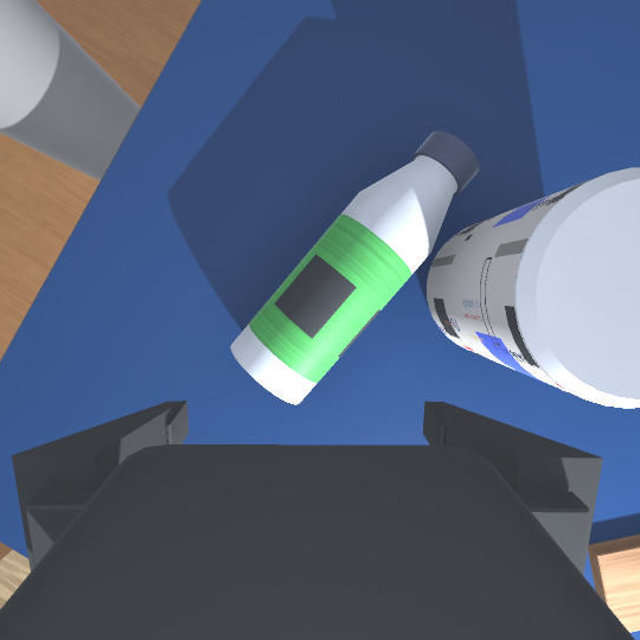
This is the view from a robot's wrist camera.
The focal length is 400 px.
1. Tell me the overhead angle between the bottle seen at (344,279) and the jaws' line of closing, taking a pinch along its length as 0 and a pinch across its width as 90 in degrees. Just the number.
50
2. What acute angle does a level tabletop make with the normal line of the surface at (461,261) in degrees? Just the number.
0
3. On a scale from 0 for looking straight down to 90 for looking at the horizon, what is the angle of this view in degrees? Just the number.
5
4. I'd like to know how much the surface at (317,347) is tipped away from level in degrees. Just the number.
24
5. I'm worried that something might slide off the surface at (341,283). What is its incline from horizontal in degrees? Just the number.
3
